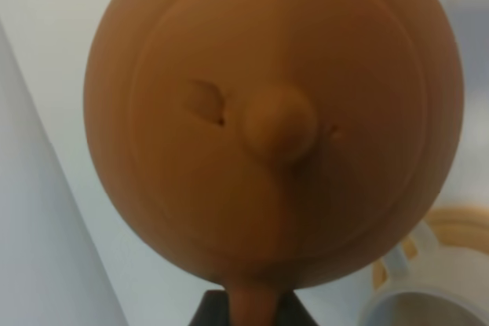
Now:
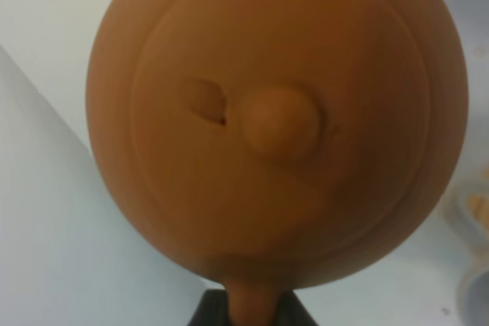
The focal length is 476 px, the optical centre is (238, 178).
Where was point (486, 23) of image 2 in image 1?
[481, 76]
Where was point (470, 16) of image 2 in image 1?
[471, 66]
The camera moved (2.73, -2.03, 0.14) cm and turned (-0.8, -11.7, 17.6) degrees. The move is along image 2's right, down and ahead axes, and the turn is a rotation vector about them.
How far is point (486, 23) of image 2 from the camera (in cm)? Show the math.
Same point in image 1: (481, 76)
Lens distortion: small
With the camera's turn undone = (481, 76) rotated by (0.8, 11.7, -17.6) degrees = (567, -39)
Parallax in x = 567 − 486 = 81 px
Pixels from centre = 567 − 238 = 329 px
Depth = (focal length × move right − pixels from centre × move ahead) ÷ parallax = (476 × 2.73 − 329 × 0.14) ÷ 81 = (1299.48 − 46.06) ÷ 81 = 1253.42 ÷ 81 = 15.5 cm
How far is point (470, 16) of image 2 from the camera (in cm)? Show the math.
Same point in image 1: (471, 66)
Lens distortion: small
With the camera's turn undone = (471, 66) rotated by (0.8, 11.7, -17.6) degrees = (552, -45)
Parallax in x = 552 − 470 = 82 px
Pixels from centre = 552 − 238 = 314 px
Depth = (focal length × move right − pixels from centre × move ahead) ÷ parallax = (476 × 2.73 − 314 × 0.14) ÷ 82 = (1299.48 − 43.96) ÷ 82 = 1255.52 ÷ 82 = 15.3 cm
